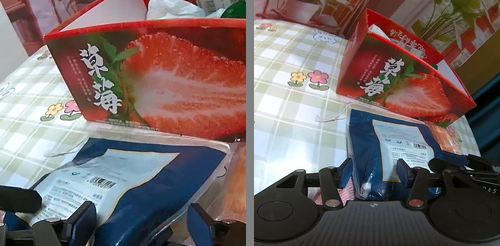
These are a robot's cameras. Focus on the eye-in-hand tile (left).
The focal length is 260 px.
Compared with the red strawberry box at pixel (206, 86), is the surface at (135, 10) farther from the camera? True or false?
True
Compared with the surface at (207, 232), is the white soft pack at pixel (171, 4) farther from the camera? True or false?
True
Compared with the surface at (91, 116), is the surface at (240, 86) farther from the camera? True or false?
False
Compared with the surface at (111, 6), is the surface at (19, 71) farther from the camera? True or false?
True
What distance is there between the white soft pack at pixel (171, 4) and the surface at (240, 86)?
Approx. 0.238 metres
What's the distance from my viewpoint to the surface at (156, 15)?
Approx. 0.385 metres
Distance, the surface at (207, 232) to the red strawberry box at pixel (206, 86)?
Approx. 0.148 metres
